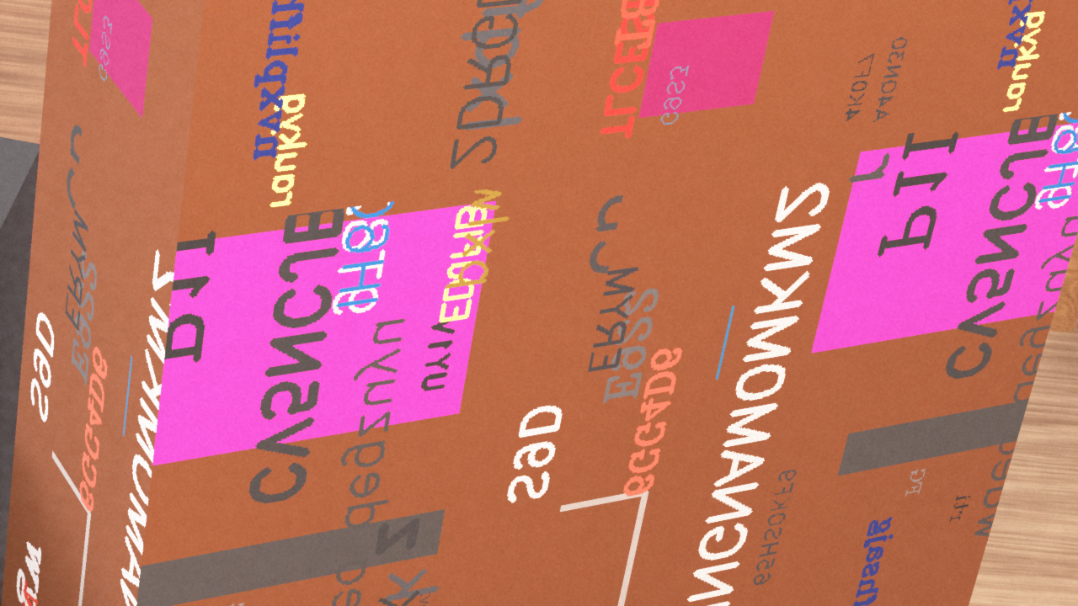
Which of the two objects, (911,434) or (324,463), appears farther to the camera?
(911,434)

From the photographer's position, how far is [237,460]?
497 mm

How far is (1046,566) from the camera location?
72.69 inches

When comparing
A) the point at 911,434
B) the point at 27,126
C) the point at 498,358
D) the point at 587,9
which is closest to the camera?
the point at 587,9

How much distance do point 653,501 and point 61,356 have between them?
0.109 m

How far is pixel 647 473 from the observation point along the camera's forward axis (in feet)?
1.788

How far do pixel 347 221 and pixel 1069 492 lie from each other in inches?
58.61

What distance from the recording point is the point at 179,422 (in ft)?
1.595

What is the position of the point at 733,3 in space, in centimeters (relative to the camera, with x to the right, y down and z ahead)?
(3.1, -4.8, 49.5)

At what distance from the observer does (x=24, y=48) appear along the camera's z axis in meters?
0.907

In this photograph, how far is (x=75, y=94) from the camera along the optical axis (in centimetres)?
49.6

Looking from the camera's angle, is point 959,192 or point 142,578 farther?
point 959,192

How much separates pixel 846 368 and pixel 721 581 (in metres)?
0.048

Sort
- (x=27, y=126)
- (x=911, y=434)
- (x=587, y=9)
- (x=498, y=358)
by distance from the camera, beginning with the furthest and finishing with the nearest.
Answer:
(x=27, y=126) → (x=911, y=434) → (x=498, y=358) → (x=587, y=9)

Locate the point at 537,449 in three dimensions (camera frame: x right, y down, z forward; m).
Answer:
(0.000, 0.025, 0.529)

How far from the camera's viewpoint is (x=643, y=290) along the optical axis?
52.0 cm

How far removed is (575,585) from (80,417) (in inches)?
3.81

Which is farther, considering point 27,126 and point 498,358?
point 27,126

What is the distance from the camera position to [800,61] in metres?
0.509

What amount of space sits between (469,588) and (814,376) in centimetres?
7.3

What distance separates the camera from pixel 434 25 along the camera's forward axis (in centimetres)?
46.8

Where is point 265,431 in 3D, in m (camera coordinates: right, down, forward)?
(-0.044, 0.021, 0.496)

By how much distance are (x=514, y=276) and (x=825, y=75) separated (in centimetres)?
6.3
